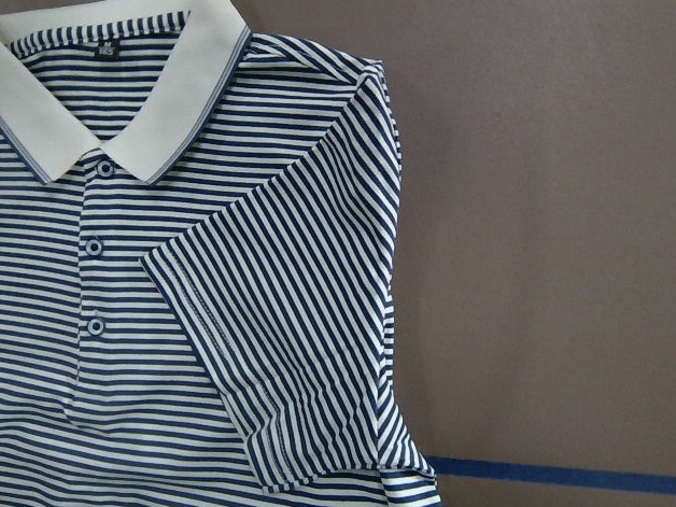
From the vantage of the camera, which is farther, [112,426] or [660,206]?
[112,426]

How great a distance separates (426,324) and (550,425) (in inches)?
3.42

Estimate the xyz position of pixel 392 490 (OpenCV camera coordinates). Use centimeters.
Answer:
(3.0, 12.9, 27.1)

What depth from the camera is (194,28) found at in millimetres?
300

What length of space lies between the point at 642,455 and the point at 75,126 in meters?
0.386

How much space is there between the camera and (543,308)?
0.916 feet

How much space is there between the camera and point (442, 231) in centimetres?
28.9

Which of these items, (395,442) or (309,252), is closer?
(395,442)

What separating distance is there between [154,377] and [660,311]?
294mm

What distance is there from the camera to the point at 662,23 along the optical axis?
0.274 metres

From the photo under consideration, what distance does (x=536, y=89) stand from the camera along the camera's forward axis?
283 millimetres

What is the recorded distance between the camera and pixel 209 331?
0.991ft

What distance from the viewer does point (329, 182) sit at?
0.289 m

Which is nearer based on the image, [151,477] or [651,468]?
[651,468]

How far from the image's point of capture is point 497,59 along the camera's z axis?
0.940 ft

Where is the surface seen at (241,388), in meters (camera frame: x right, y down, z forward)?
(-0.057, 0.080, 0.296)

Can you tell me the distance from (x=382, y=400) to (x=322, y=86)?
0.610 feet

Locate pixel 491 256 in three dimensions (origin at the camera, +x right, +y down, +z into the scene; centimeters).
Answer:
(8.8, 0.2, 28.4)

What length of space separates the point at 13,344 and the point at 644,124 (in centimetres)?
40.2

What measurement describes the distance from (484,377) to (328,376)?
89mm

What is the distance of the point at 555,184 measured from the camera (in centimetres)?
28.0
